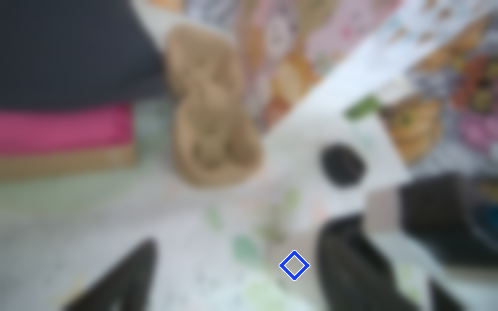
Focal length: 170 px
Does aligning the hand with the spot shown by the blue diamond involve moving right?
Yes
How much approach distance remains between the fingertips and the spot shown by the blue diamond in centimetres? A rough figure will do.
6
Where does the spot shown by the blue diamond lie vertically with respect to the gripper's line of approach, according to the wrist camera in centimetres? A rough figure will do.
down: 10
